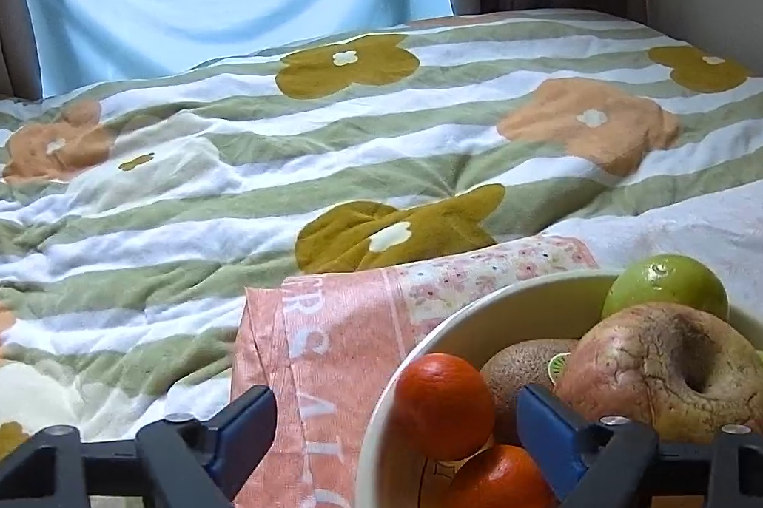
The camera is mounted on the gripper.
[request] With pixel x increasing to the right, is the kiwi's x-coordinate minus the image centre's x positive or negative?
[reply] Positive.
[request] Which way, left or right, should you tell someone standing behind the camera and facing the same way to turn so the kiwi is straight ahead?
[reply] Right.
